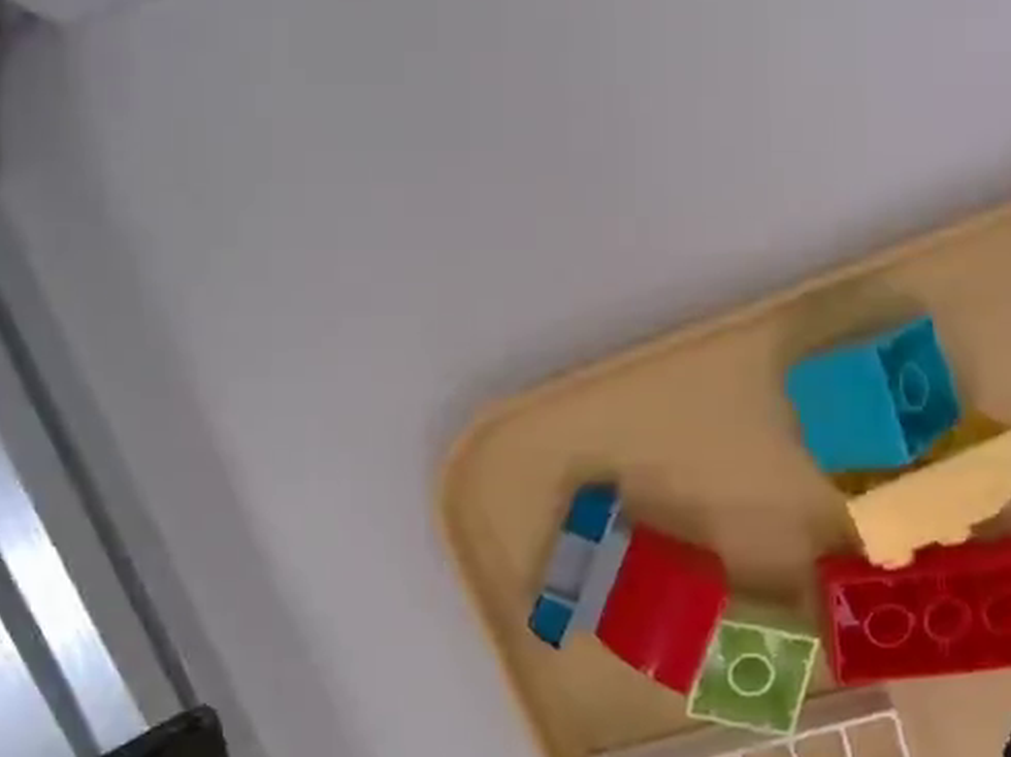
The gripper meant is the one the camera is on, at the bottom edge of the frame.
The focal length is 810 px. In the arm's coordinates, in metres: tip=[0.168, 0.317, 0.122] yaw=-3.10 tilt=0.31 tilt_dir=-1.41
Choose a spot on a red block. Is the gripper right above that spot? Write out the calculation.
Red block: at (981, 603)
Where the gripper would land: (642, 490)
Offset right in the image ≈ 0.097 m
Offset up in the image ≈ -0.029 m
Image right, in the arm's axes = (cos(yaw), sin(yaw)) = (cos(-3.10), sin(-3.10)) = (-0.999, -0.042)
Image up, in the arm's axes = (-sin(yaw), cos(yaw)) = (0.042, -0.999)
Move = offset right × image right + offset up × image up = 0.097 × (-0.999, -0.042) + (-0.029) × (0.042, -0.999) = (-0.098, 0.025) m
New position = tip + move = (0.168, 0.317) + (-0.098, 0.025) = (0.070, 0.342) m
Distance to move = √((-0.098)² + 0.025²) = 0.101 m
Lined up (within 0.02 m)? 0.101 ≥ 0.02, so no
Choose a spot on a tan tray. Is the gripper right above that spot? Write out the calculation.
Tan tray: at (681, 417)
Where the gripper would land: (642, 490)
Offset right in the image ≈ 0.012 m
Offset up in the image ≈ 0.023 m
Image right, in the arm's axes = (cos(yaw), sin(yaw)) = (cos(-3.10), sin(-3.10)) = (-0.999, -0.042)
Image up, in the arm's axes = (-sin(yaw), cos(yaw)) = (0.042, -0.999)
Move = offset right × image right + offset up × image up = 0.012 × (-0.999, -0.042) + 0.023 × (0.042, -0.999) = (-0.011, -0.023) m
New position = tip + move = (0.168, 0.317) + (-0.011, -0.023) = (0.157, 0.294) m
Distance to move = √((-0.011)² + (-0.023)²) = 0.025 m
Lined up (within 0.02 m)? 0.025 ≥ 0.02, so no
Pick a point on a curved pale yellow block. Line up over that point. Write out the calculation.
Curved pale yellow block: at (962, 483)
Where the gripper would land: (642, 490)
Offset right in the image ≈ 0.084 m
Offset up in the image ≈ 0.008 m
Image right, in the arm's axes = (cos(yaw), sin(yaw)) = (cos(-3.10), sin(-3.10)) = (-0.999, -0.042)
Image up, in the arm's axes = (-sin(yaw), cos(yaw)) = (0.042, -0.999)
Move = offset right × image right + offset up × image up = 0.084 × (-0.999, -0.042) + 0.008 × (0.042, -0.999) = (-0.084, -0.012) m
New position = tip + move = (0.168, 0.317) + (-0.084, -0.012) = (0.084, 0.305) m
Distance to move = √((-0.084)² + (-0.012)²) = 0.085 m
Lined up before moving (within 0.02 m)? 0.085 ≥ 0.02, so no
